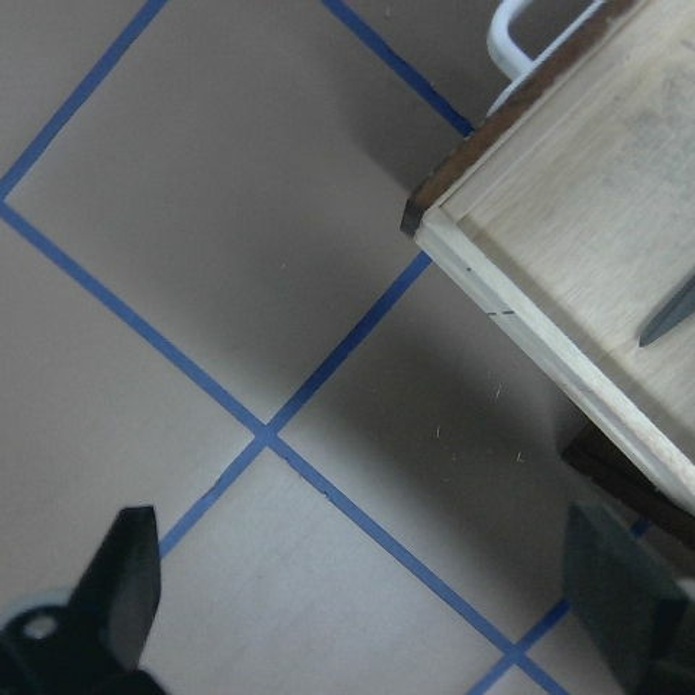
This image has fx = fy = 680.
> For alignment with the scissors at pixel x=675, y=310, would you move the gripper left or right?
Hmm, right.
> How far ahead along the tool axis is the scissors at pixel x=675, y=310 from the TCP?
Approximately 17.4 centimetres.
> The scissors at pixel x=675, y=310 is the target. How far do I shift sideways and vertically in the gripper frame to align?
Move the gripper 15.7 centimetres right and 2.1 centimetres up.
